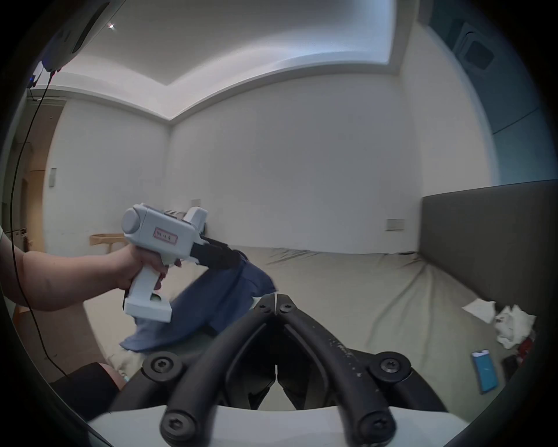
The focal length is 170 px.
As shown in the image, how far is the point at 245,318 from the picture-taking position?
7.7cm

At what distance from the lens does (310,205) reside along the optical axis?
145.9 cm

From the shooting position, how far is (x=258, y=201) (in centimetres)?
160.0

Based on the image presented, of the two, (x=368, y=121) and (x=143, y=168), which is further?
(x=143, y=168)

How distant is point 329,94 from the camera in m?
1.298

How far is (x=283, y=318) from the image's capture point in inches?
3.14

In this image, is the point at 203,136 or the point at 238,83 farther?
the point at 203,136

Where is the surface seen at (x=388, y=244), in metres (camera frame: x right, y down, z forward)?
(0.986, 0.188, 1.272)

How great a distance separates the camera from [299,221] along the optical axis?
1.499 m

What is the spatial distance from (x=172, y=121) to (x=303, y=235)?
253.6cm

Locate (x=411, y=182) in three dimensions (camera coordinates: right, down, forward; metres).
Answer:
(1.203, -0.376, 1.159)

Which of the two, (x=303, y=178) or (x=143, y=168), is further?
(x=143, y=168)

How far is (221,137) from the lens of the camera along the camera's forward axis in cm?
167.5

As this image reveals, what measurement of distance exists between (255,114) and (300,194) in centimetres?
103.5

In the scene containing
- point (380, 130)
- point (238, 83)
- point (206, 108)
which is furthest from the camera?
point (206, 108)

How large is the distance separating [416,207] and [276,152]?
142.6 centimetres

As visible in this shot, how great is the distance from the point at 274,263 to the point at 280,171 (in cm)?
85.5

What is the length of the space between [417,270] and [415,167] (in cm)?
95.8

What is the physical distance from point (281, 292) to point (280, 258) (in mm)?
581

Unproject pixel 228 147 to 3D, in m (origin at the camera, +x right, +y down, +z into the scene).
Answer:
(-0.563, -0.850, 1.657)

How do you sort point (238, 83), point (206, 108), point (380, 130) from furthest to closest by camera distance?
point (206, 108)
point (238, 83)
point (380, 130)

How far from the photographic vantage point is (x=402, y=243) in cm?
122.6

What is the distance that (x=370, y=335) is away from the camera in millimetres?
384
